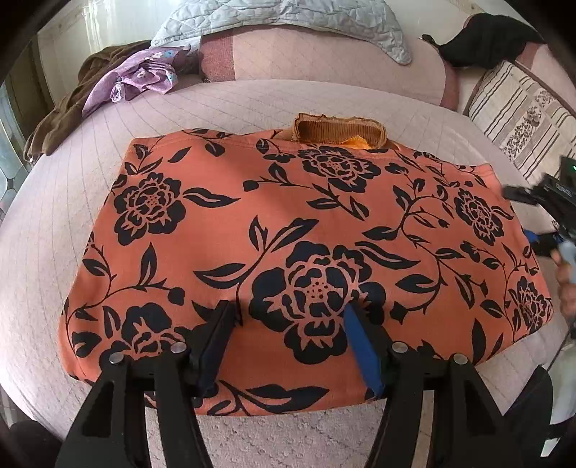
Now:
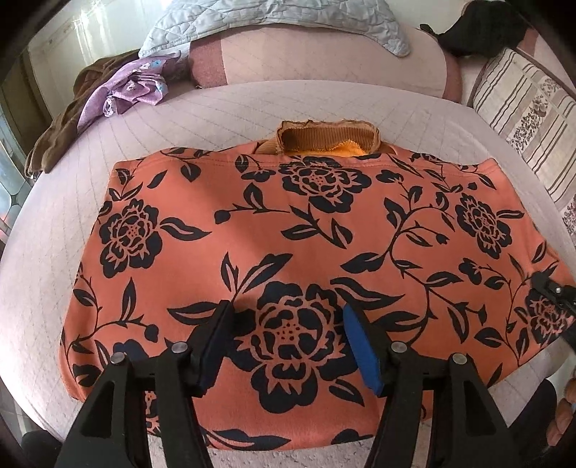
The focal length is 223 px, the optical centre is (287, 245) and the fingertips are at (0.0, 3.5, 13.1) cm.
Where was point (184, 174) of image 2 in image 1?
[208, 150]
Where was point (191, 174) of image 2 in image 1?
[216, 151]
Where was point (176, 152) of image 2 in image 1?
[199, 132]
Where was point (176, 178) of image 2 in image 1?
[200, 153]
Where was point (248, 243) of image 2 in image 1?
[277, 208]
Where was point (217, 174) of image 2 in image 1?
[241, 153]
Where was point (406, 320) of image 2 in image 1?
[423, 283]
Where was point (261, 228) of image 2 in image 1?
[288, 197]
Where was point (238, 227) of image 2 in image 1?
[267, 195]
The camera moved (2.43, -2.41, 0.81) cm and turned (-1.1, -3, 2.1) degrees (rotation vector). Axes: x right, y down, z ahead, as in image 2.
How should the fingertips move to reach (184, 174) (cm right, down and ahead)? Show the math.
In image 1: (208, 150)
Lens distortion: too large to triangulate
Depth by eye ≈ 17.0 cm
Right of the camera ≈ -8.9 cm
Down from the camera ≈ -6.2 cm
From the fingertips = (right, down, depth) - fingertips = (-8.9, -6.2, 17.0) - (0.0, 3.5, 13.1) = (-8.9, -9.7, 3.9) cm
Would the fingertips close on that exact spot? no
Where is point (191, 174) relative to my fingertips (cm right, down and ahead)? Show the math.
In image 1: (216, 151)
Lens distortion: noticeable, but triangulation still works here
Corrected for the turn = (216, 151) rotated by (1.1, 3, -2.1) degrees = (225, 150)
Parallax in x = 225 - 191 = 34 px
Pixels from centre = 225 - 287 = -62 px
Depth = (focal length * move right - pixels from centre * move ahead) / parallax = (223 * 2.43 - (-62) * 0.81) / 34 = (541.89 - (-50.22)) / 34 = 592.11 / 34 = 17.4 cm
Right of the camera ≈ -8.3 cm
Down from the camera ≈ -6.2 cm
From the fingertips = (right, down, depth) - fingertips = (-8.3, -6.2, 17.4) - (0.0, 3.5, 13.1) = (-8.3, -9.7, 4.3) cm
Would the fingertips close on that exact spot? no
